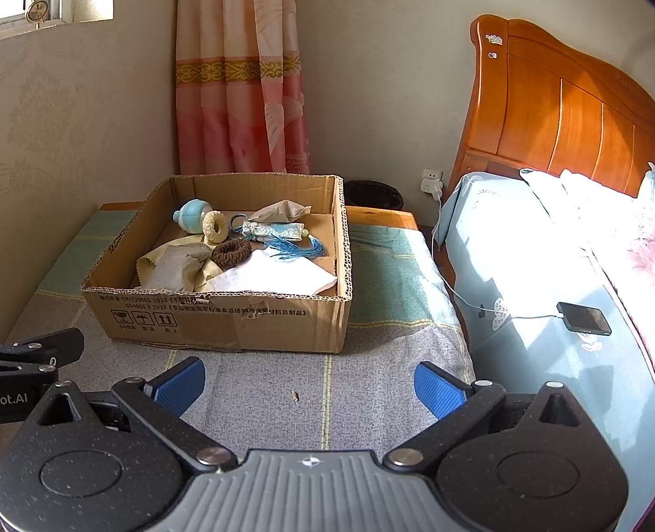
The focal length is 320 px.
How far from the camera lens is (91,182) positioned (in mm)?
465

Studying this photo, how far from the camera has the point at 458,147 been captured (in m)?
1.199

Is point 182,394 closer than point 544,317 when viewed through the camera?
Yes

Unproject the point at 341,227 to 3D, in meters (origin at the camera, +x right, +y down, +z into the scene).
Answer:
(0.015, -0.042, 0.351)

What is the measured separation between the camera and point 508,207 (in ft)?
2.850

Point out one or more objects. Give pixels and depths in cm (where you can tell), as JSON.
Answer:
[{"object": "open cardboard box", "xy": [217, 319], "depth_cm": 26.7}, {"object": "blue tassel sachet", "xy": [280, 231], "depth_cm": 39.6}, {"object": "cream ring", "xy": [215, 226]}, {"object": "brown scrunchie", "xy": [232, 253], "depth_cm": 35.1}, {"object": "grey pouch", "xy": [175, 271], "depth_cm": 31.6}, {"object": "charging phone", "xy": [584, 319], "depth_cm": 52.7}]

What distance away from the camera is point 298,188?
17.96 inches

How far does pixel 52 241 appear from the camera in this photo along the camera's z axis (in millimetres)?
377

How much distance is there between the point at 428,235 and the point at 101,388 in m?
1.334

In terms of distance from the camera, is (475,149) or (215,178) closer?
(215,178)

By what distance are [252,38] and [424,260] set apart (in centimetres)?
68.6

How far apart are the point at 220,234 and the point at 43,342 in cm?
30.1

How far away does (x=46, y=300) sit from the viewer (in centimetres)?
31.6

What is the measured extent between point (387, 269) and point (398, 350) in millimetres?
126

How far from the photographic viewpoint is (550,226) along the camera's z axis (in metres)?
0.820

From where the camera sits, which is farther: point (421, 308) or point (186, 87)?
point (186, 87)

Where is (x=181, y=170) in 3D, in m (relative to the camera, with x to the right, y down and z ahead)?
(-0.406, -0.275, 0.829)

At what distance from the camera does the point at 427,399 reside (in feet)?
0.382
